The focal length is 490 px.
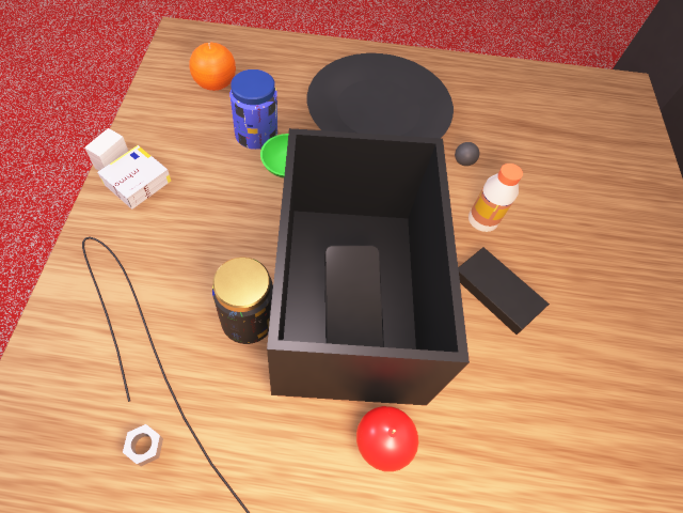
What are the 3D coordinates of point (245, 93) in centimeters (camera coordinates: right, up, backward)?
(-14.6, 24.9, -74.0)

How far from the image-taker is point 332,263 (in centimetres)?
68.5

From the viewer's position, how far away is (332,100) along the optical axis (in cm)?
90.2

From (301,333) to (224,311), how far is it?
133mm

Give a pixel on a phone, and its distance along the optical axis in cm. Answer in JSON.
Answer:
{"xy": [353, 295], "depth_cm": 67.4}

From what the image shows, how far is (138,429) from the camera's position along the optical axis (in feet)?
1.862

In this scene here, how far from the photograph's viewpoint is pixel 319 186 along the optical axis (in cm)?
72.0

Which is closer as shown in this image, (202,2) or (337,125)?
(337,125)

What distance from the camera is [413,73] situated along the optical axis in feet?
3.111

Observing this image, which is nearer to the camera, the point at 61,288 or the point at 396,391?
the point at 396,391

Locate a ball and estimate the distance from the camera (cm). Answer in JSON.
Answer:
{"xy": [466, 154], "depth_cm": 82.7}

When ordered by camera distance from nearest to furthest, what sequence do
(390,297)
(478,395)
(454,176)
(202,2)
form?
1. (478,395)
2. (390,297)
3. (454,176)
4. (202,2)

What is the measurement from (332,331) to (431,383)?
156 millimetres

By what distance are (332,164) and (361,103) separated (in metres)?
0.283

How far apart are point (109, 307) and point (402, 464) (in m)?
0.437

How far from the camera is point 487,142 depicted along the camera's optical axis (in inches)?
35.09

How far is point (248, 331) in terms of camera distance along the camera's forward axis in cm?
61.4

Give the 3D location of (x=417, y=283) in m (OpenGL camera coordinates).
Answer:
(0.105, -0.038, -0.690)

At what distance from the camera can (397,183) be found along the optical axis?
0.712 meters

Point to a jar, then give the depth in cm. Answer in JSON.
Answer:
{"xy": [243, 299], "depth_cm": 56.2}
